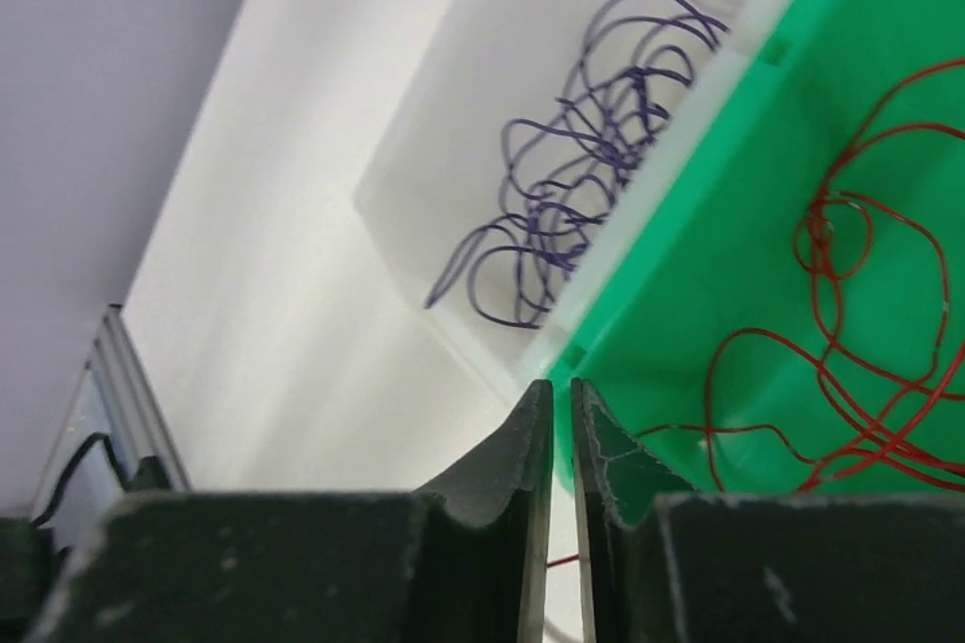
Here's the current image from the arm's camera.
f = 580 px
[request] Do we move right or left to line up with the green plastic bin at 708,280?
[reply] right
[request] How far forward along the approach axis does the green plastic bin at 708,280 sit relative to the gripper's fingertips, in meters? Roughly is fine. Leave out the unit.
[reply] 0.03
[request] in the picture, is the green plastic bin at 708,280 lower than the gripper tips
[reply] no
